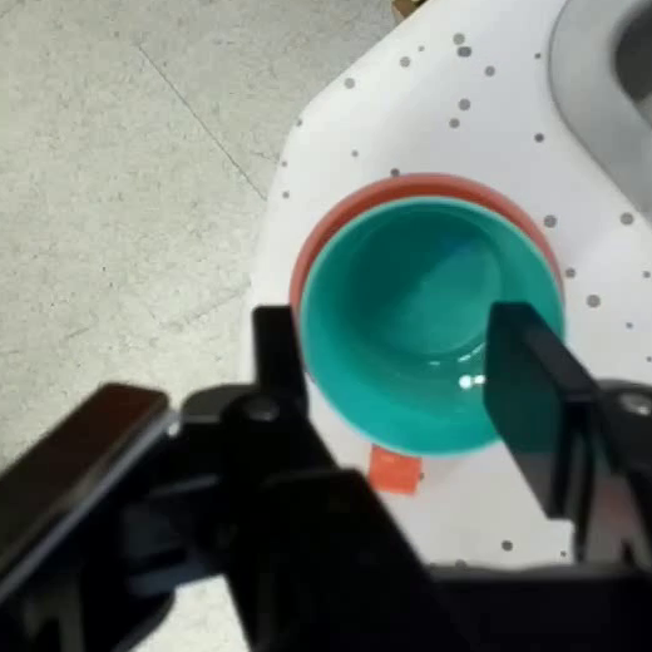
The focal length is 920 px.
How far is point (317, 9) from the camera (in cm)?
76.2
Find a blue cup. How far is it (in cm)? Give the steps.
Position in the image: (430, 260)
Edges: (357, 428), (489, 212)
Apparent size = sqrt((489 - 357)^2 + (428 - 212)^2) = 253 px
True size ≈ 5.7 cm
Depth = focal length * true size / apparent size = 920 * 5.7 / 253 = 20.7 cm
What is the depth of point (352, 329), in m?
0.216
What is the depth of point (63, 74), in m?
0.817
